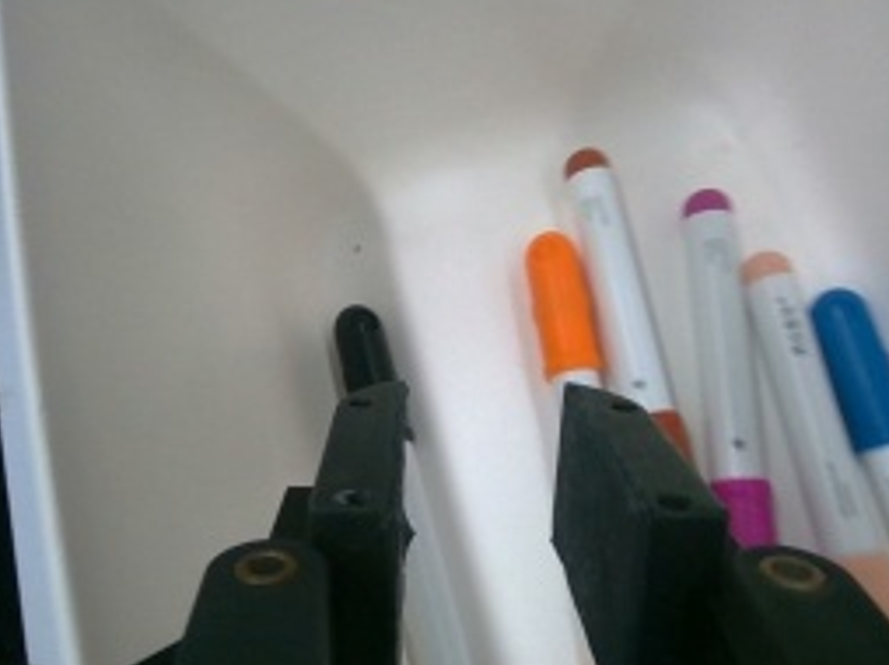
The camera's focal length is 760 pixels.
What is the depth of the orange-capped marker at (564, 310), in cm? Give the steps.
Real size ≈ 1.7 cm
Edges: (537, 315), (592, 306)
Size in the image = sqrt((592 - 537)^2 + (315 - 306)^2) = 56 px
Depth = focal length * real size / size in the image = 760 * 1.7 / 56 = 23.1 cm
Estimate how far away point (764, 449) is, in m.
0.206
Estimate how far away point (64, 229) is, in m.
0.120
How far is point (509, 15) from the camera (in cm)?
20.5
